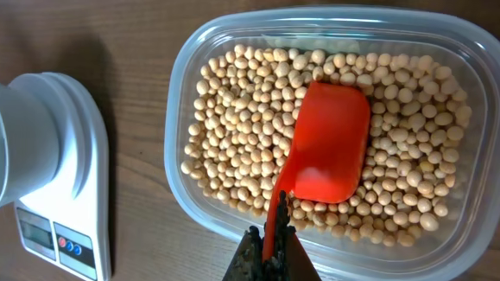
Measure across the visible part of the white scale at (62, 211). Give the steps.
Actual span ≈ 22.0 cm
Opposite edges: (56, 74), (66, 270)
Apparent span = √((66 − 56)² + (270 − 74)²) = 196 px
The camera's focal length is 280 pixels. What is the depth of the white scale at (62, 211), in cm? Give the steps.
Distance from the camera = focal length × actual span ÷ apparent span = 280 × 22.0 ÷ 196 = 31.4 cm
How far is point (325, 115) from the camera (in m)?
0.131
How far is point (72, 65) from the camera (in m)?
0.304
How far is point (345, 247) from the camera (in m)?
0.137
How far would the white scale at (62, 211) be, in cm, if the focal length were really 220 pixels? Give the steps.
Distance from the camera = focal length × actual span ÷ apparent span = 220 × 22.0 ÷ 196 = 24.7 cm
